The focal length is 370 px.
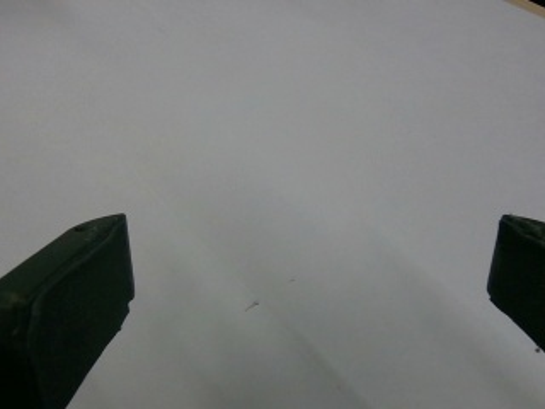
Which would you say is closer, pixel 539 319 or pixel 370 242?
pixel 539 319

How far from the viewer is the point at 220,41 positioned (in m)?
0.253

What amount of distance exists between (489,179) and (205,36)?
20.2 centimetres

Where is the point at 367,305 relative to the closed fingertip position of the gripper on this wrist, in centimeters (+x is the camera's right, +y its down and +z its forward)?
(2.7, 3.5, 3.6)

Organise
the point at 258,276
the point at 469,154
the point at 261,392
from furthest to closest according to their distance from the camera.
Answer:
1. the point at 469,154
2. the point at 258,276
3. the point at 261,392

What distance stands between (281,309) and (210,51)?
7.03 inches

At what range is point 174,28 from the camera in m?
0.257

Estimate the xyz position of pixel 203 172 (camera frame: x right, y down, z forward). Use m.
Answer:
(-0.033, -0.015, 0.181)

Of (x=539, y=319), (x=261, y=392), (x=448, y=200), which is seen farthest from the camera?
(x=448, y=200)

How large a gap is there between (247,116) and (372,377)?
0.145m

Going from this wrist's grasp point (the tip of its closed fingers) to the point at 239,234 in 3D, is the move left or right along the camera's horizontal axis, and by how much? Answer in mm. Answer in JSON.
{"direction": "left", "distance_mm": 25}

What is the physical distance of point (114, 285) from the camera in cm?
7.8

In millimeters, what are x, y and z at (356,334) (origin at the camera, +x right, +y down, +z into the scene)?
(32, 50, 141)

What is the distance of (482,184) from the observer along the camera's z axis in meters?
0.196

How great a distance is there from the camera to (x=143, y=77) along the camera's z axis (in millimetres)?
220

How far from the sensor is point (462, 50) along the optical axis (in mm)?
282

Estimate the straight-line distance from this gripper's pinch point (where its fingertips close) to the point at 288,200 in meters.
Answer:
0.065

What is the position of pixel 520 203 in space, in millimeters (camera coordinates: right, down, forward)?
(130, 0, 191)

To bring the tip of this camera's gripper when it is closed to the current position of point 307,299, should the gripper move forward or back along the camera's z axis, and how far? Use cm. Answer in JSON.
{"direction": "forward", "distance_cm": 3.6}

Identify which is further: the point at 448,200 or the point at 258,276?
the point at 448,200

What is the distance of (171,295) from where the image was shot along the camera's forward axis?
14.3 cm

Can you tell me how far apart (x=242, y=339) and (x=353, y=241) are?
2.58 inches

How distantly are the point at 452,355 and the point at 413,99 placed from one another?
159 millimetres

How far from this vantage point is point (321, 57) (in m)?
0.254

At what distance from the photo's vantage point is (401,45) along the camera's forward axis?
10.88 inches

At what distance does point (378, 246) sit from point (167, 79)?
0.510 feet

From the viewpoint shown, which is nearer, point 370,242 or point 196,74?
point 370,242
